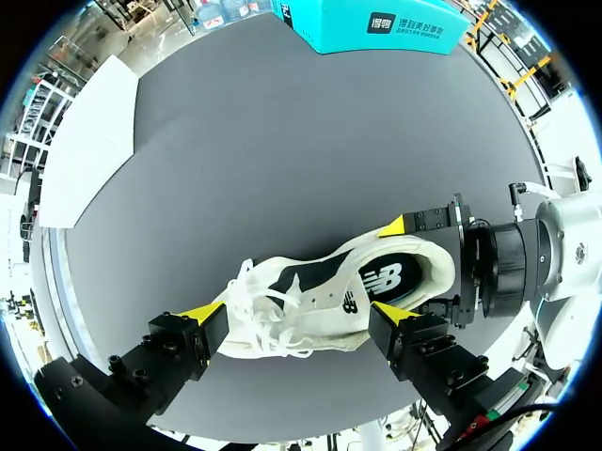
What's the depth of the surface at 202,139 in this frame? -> 0.265 m
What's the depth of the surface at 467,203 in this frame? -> 0.241 m
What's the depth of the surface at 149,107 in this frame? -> 0.277 m
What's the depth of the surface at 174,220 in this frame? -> 0.263 m
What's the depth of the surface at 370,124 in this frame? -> 0.253 m
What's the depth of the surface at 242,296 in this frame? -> 0.174 m
